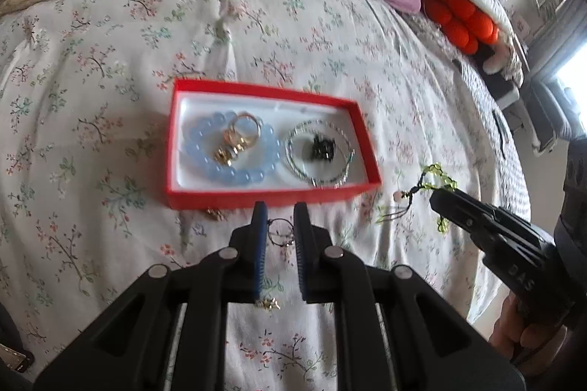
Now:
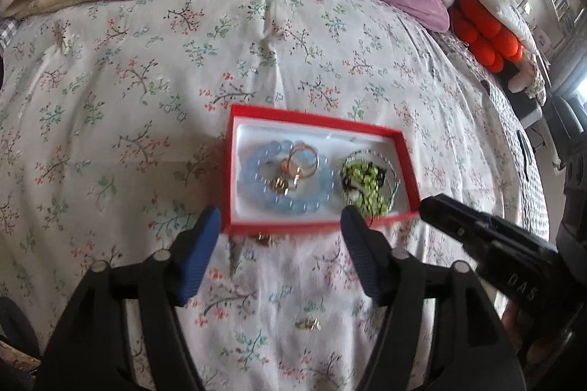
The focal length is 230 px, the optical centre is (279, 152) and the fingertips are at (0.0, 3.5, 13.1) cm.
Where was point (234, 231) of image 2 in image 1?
[180, 204]
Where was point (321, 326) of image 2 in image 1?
[281, 305]
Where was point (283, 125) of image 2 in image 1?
[228, 97]
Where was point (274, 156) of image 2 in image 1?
[217, 127]
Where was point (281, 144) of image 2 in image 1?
[224, 115]
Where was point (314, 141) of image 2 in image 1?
[260, 112]
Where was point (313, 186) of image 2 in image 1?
[257, 156]
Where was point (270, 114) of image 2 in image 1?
[214, 87]
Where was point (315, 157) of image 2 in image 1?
[256, 126]
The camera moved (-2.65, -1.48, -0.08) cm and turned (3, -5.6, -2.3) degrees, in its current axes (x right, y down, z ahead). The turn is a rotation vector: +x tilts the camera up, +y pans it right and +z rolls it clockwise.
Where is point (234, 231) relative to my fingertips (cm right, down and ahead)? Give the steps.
Match in image 1: (180, 204)
Lens distortion: too large to triangulate
Depth ~ 16.6 cm
Right of the camera ~ -3.4 cm
Down from the camera ~ 6.1 cm
Offset = (right, down, depth) - fingertips = (-3.4, 6.1, 16.6) - (0.0, 3.5, 13.1) = (-3.4, 2.6, 3.5) cm
Between the fingers? no
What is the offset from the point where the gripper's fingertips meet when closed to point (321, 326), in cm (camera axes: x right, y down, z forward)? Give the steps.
Match in image 1: (281, 305)
Lens distortion: too large to triangulate
Depth ~ 16.3 cm
Right of the camera ~ 3.9 cm
Down from the camera ~ 16.0 cm
Offset = (right, down, depth) - fingertips = (3.9, 16.0, 16.3) - (0.0, 3.5, 13.1) = (3.9, 12.5, 3.2) cm
Between the fingers? no
